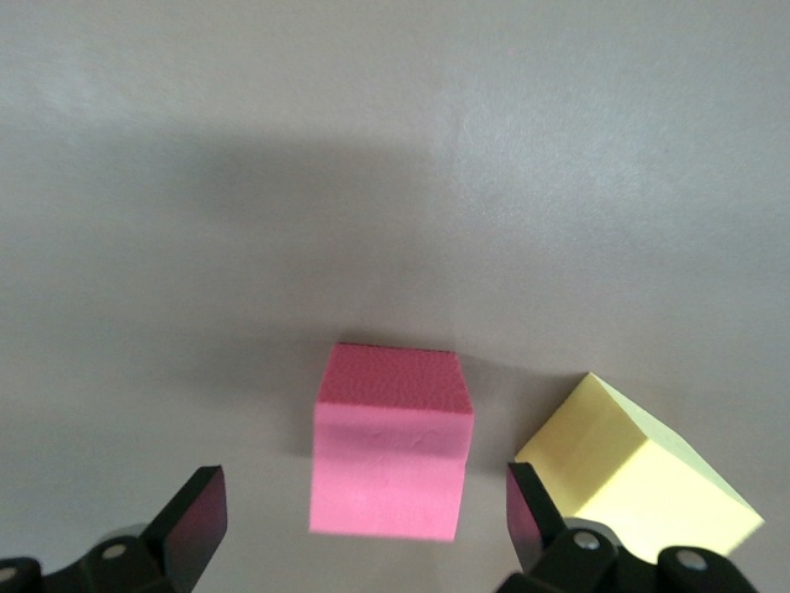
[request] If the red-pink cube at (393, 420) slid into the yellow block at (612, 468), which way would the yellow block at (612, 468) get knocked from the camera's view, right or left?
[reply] Right.
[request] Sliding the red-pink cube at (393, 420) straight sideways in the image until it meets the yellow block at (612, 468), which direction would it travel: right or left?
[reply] Right.
